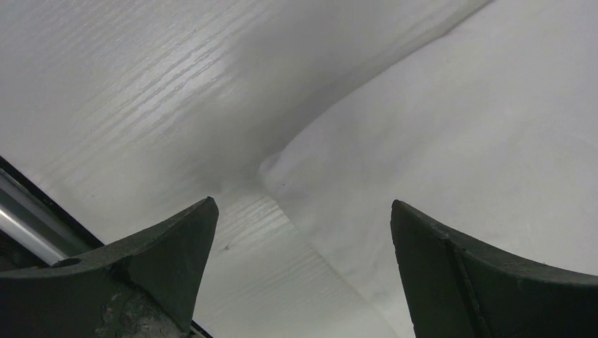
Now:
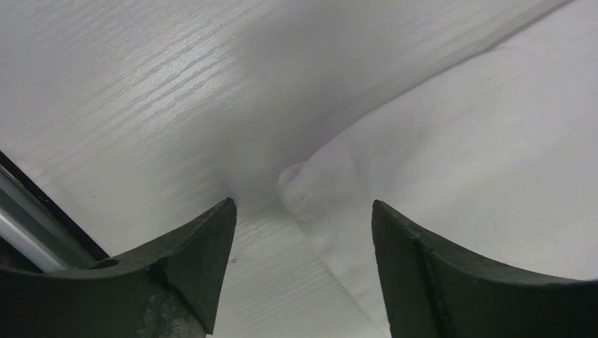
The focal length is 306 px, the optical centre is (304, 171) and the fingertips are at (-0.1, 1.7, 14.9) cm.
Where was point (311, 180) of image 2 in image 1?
[290, 167]
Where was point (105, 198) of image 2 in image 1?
[102, 198]
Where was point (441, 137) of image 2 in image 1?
[410, 119]
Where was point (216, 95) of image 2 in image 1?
[197, 94]
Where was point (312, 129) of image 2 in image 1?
[288, 119]
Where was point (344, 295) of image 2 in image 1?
[334, 275]
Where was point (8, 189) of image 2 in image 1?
[13, 193]
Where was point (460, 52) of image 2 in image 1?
[420, 38]
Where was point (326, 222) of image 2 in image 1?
[309, 206]
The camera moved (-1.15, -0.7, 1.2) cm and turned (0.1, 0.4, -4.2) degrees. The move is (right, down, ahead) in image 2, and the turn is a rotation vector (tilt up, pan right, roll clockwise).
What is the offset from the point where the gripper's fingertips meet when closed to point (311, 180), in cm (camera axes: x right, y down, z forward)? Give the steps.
Match in image 1: (290, 167)
Lens distortion: small
Corrected for the turn = (290, 167) rotated by (-0.1, -0.4, 4.2) degrees = (288, 166)
Parallax in x = 288 − 311 = -23 px
Pixels from centre = 288 − 304 = -16 px
Depth = (focal length × move right − pixels from centre × move ahead) / parallax = (306 × (-1.15) − (-16) × 1.2) / (-23) = (-351.9 − (-19.2)) / (-23) = -332.7 / (-23) = 14.5 cm
Right of the camera = (x − centre x) × depth / focal length = (311 − 304) × 14.5 / 306 = 0.3 cm
Down from the camera = (y − centre y) × depth / focal length = (180 − 171) × 14.5 / 306 = 0.4 cm
Offset = (right, down, depth) − fingertips = (0.3, 0.4, 14.5) − (-0.1, 1.7, 14.9) = (0.4, -1.3, -0.4) cm
Would closing now pinch that exact spot? maybe
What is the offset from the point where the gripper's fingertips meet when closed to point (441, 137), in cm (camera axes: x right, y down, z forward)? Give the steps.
Match in image 1: (410, 119)
Lens distortion: small
Corrected for the turn = (410, 119) rotated by (-0.1, -0.4, 4.2) degrees = (411, 127)
Parallax in x = 411 − 441 = -30 px
Pixels from centre = 411 − 304 = 107 px
Depth = (focal length × move right − pixels from centre × move ahead) / parallax = (306 × (-1.15) − 107 × 1.2) / (-30) = (-351.9 − 128.4) / (-30) = -480.3 / (-30) = 16.0 cm
Right of the camera = (x − centre x) × depth / focal length = (441 − 304) × 16.0 / 306 = 7.2 cm
Down from the camera = (y − centre y) × depth / focal length = (137 − 171) × 16.0 / 306 = -1.8 cm
Offset = (right, down, depth) − fingertips = (7.2, -1.8, 16.0) − (-0.1, 1.7, 14.9) = (7.3, -3.5, 1.1) cm
Would closing now pinch that exact spot? no
